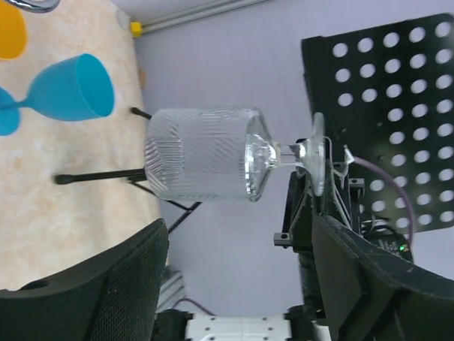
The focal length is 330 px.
From the wrist camera view, how far is the blue goblet at 71,93 from the fingertips? Report lengths in inches. Round it. Write numbers in words.
=> Fourteen inches.
